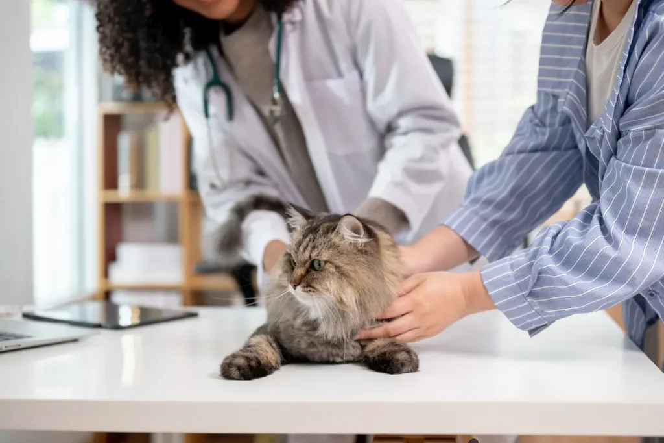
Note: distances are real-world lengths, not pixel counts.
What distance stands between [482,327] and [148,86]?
113 cm

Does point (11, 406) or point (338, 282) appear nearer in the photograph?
point (11, 406)

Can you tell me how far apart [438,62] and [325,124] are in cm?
116

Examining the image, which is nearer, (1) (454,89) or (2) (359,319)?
(2) (359,319)

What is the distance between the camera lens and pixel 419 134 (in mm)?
1646

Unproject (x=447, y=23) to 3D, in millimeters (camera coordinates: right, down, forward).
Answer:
(740, -1262, 3979)

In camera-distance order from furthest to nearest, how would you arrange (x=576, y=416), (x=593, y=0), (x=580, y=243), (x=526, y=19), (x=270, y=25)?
(x=526, y=19), (x=270, y=25), (x=593, y=0), (x=580, y=243), (x=576, y=416)

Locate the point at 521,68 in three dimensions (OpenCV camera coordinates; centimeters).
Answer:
(118, -95, 387)

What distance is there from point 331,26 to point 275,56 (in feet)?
0.55

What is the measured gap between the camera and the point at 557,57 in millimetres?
1217

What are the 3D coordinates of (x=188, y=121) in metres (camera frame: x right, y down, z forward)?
(-0.44, -0.31, 1.91)

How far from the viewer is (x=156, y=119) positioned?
13.4 feet

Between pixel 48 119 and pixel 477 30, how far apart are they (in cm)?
263

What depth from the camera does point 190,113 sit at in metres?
1.88

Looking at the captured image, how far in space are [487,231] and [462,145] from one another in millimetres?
1042

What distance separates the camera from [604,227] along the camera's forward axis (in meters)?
0.96

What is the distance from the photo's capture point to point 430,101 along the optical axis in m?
1.65

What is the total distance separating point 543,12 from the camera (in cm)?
368

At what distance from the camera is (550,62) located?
1.24 meters

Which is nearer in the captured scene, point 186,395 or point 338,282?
point 186,395

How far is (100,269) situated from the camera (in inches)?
154

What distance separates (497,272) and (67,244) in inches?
131

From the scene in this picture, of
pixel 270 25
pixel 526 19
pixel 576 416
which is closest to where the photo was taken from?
pixel 576 416
